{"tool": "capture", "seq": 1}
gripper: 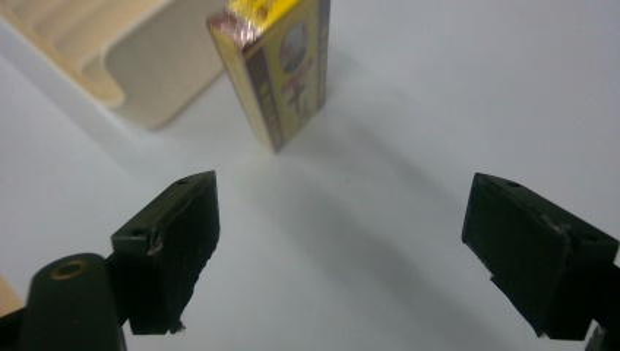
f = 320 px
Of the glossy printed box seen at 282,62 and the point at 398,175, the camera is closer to the glossy printed box seen at 282,62.
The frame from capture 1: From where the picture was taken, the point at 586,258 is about 61 millimetres away.
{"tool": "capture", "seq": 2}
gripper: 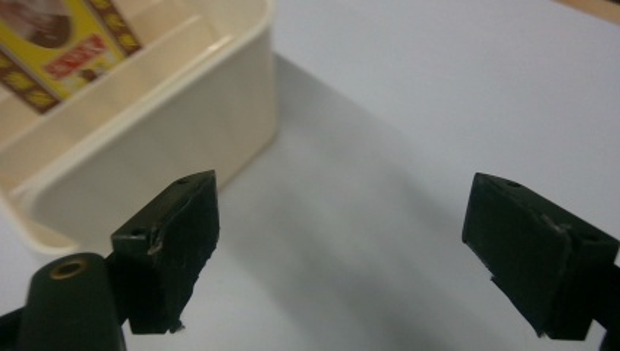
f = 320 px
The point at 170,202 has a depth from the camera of 76 millimetres.
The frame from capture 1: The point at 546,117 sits 245 millimetres from the camera.
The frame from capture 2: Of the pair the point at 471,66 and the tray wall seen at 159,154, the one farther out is the point at 471,66.
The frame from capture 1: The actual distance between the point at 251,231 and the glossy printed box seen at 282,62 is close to 120 millimetres.
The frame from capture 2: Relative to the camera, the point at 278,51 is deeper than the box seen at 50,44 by 111 millimetres.
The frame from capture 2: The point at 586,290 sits 64 millimetres from the camera.
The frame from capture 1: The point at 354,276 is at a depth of 215 millimetres.
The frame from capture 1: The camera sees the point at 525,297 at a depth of 73 millimetres.
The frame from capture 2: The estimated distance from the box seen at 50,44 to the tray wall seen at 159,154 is 72 millimetres.
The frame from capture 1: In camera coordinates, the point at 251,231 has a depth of 226 millimetres.
